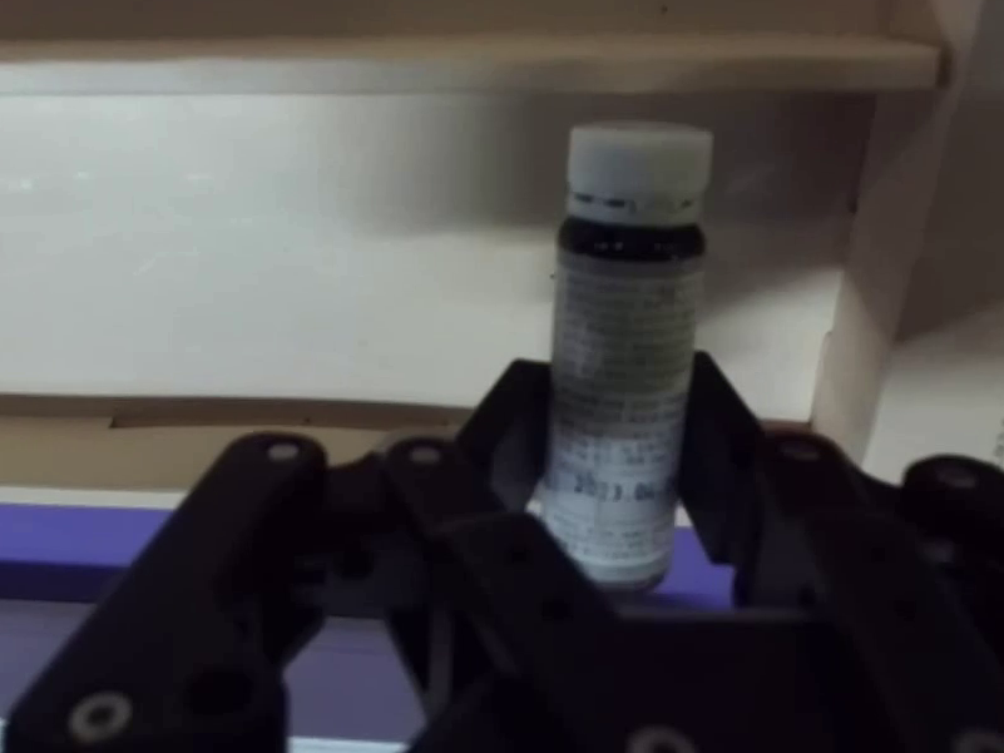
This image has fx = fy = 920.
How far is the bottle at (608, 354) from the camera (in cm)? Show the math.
True size ≈ 2.3 cm
Edge pixels: (550, 350), (694, 362)
Size in pixels = √((694 - 550)² + (362 - 350)²) = 144 px
Depth = focal length × true size / size in pixels = 920 × 2.3 / 144 = 14.7 cm
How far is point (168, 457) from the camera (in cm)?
20.6
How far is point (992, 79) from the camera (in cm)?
14.6
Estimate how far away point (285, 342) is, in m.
0.207
